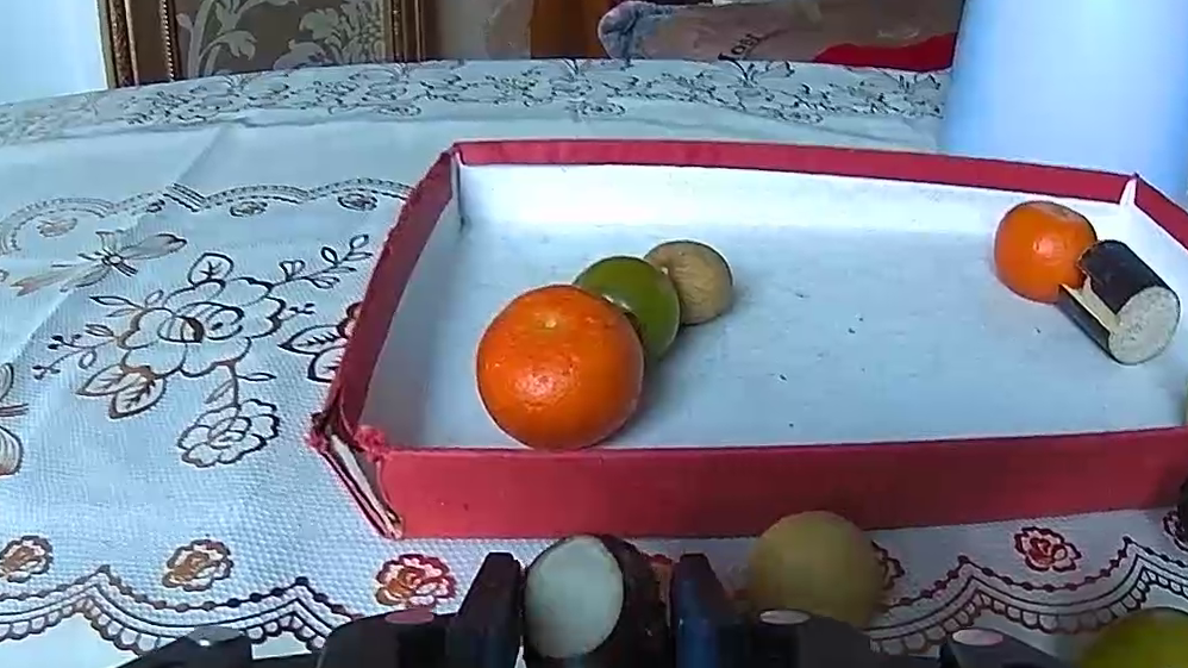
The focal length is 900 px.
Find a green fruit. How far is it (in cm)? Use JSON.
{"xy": [1162, 657], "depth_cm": 14.1}
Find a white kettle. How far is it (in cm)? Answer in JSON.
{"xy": [1082, 55], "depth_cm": 37.5}
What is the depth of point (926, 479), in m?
0.20
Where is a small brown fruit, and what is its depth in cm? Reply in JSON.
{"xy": [706, 286], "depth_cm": 28.6}
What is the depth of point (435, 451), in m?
0.19
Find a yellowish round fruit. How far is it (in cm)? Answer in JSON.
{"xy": [818, 566], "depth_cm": 17.6}
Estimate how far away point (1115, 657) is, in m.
0.15
